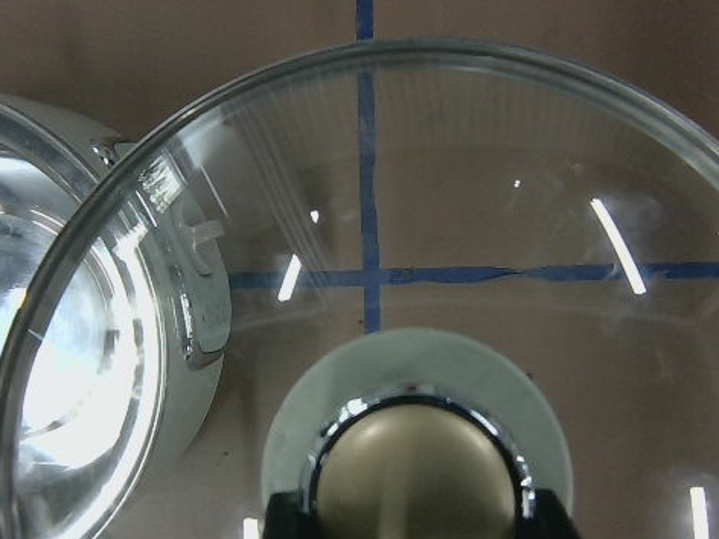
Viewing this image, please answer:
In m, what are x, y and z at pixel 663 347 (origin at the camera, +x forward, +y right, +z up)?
(0.426, 0.182, -0.047)

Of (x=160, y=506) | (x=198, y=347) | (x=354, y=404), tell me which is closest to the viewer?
(x=354, y=404)

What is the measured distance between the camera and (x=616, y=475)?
17.28 inches

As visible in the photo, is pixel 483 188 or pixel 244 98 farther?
pixel 483 188

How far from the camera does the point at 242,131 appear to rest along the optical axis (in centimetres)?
21.8

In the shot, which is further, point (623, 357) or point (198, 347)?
point (623, 357)

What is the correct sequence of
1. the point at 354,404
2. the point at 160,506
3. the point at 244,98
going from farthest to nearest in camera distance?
the point at 160,506 → the point at 244,98 → the point at 354,404

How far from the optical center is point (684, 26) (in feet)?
1.385

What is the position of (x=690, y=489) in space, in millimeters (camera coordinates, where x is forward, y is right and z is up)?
(435, 204, -136)

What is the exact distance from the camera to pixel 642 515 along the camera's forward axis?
439mm

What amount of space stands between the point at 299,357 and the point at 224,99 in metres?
0.248

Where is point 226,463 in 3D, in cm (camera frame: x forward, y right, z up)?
(43.8, -8.3, -12.1)

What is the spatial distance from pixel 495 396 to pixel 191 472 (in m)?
0.314

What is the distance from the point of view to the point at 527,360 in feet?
1.413

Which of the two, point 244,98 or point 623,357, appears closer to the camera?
point 244,98

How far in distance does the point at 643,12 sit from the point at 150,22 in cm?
29.3

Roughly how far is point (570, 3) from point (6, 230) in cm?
34.7

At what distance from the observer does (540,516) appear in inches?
5.55

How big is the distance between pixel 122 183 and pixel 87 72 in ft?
0.839

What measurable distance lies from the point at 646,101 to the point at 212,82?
0.295m

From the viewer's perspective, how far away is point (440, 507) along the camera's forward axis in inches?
5.45

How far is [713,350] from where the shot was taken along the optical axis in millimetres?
424

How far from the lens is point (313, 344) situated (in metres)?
0.427
